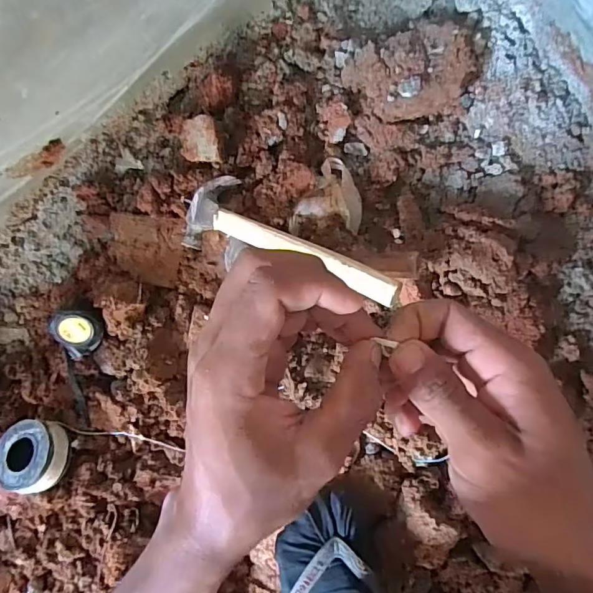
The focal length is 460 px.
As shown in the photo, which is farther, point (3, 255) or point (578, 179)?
point (3, 255)

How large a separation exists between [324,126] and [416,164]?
4.84 inches

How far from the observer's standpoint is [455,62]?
0.524m

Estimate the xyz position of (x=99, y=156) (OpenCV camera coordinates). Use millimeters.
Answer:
(-249, -178, 585)

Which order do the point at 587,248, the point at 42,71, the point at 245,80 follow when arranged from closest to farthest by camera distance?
the point at 42,71, the point at 587,248, the point at 245,80

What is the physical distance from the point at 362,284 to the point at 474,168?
21.2 cm

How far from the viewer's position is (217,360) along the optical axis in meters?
0.191

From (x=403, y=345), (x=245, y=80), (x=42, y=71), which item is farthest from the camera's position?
(x=245, y=80)

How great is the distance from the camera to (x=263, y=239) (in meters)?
0.534

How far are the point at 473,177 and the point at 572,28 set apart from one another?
0.165m

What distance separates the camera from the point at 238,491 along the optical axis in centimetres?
20.0

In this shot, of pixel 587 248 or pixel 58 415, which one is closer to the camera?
pixel 587 248

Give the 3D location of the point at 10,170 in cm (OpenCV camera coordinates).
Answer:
(-32.1, -14.1, 51.8)

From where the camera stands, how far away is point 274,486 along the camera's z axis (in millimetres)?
203

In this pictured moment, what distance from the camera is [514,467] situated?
0.645 feet

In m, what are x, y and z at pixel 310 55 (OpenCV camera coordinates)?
(0.017, -0.298, 0.570)

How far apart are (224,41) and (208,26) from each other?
3.3 cm

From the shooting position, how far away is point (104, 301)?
1.833 feet

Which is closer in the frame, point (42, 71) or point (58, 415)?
point (42, 71)

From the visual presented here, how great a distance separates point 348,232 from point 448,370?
35.4 centimetres

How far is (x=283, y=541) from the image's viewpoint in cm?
52.5

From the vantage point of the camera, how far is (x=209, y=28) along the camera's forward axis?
0.529 metres

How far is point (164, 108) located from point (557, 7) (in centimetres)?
44.8
